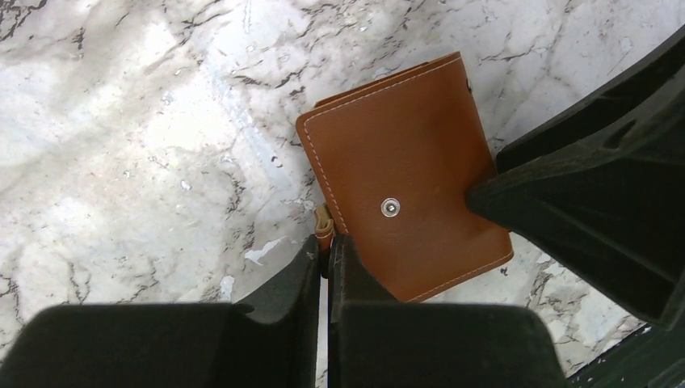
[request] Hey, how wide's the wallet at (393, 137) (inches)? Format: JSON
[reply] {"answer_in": 3.3}
